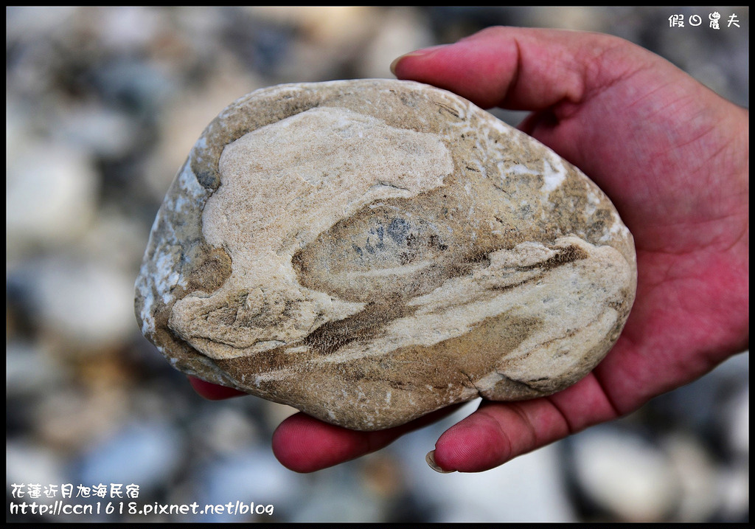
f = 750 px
Range to pixel column 582, row 99?
[1] 11.0 cm
[2] 5.0 cm
[3] 24.2 cm
3
camera distance: pixel column 285, row 367 less than pixel column 7, row 82?
[1] No
[2] Yes
2
i need the depth for the large gray stone at column 381, row 257
[1] 81.4 cm
[2] 20.4 cm
[3] 40.8 cm
2
